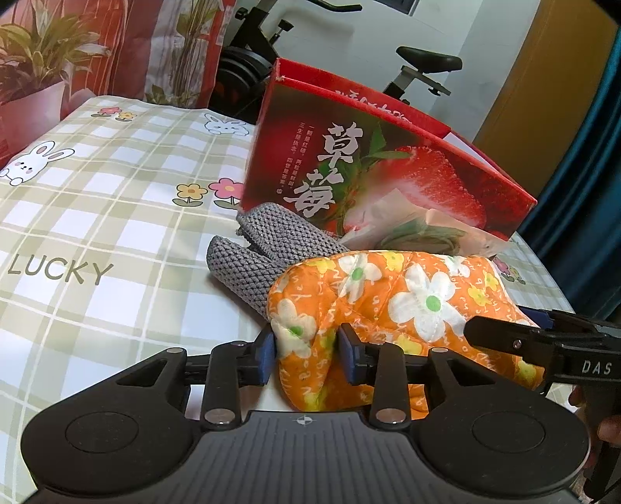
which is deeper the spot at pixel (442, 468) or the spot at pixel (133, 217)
The spot at pixel (133, 217).

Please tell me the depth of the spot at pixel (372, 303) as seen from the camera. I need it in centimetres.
16.2 cm.

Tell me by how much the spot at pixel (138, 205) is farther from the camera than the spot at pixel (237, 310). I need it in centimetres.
3.6 cm.

